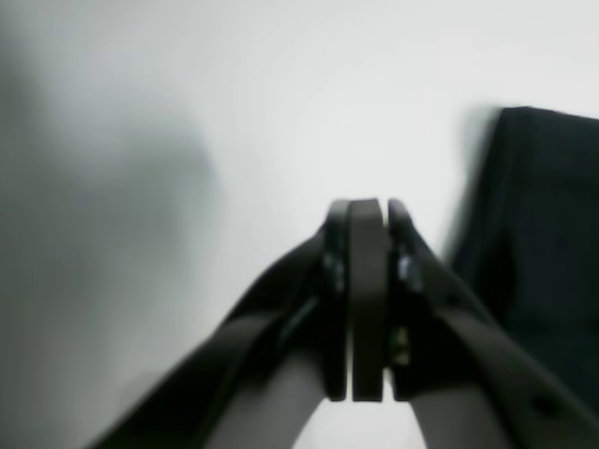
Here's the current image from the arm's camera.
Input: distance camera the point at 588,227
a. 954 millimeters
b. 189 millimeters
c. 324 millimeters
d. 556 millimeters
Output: b
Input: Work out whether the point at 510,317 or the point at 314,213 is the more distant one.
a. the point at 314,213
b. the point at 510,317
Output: a
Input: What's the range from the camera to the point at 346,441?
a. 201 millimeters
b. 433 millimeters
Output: a
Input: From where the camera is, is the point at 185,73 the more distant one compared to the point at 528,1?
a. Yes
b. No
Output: a
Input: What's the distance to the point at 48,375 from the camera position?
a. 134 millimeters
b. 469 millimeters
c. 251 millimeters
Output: c
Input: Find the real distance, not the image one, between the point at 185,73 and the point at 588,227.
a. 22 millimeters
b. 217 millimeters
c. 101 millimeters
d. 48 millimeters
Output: b
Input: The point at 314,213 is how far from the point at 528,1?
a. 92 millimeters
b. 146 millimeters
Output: b
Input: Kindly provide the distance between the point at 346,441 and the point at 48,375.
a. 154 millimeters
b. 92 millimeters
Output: a
